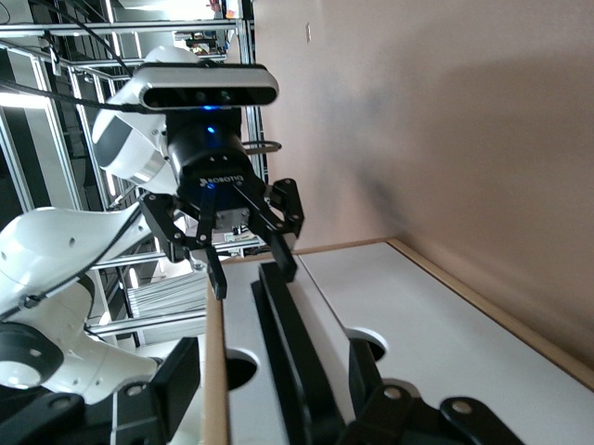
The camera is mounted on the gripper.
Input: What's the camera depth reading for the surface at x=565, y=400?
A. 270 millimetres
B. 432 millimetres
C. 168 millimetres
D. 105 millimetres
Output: C.
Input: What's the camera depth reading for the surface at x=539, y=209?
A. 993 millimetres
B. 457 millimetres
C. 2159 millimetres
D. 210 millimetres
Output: D.
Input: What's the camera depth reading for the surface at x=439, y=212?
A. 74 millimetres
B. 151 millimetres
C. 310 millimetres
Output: C.
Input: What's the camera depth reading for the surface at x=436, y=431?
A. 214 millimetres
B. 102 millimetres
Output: B.
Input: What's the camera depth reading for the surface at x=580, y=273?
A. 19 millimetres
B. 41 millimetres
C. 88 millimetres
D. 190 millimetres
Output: D.
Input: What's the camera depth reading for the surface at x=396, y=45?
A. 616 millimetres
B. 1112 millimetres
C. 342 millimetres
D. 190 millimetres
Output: C.
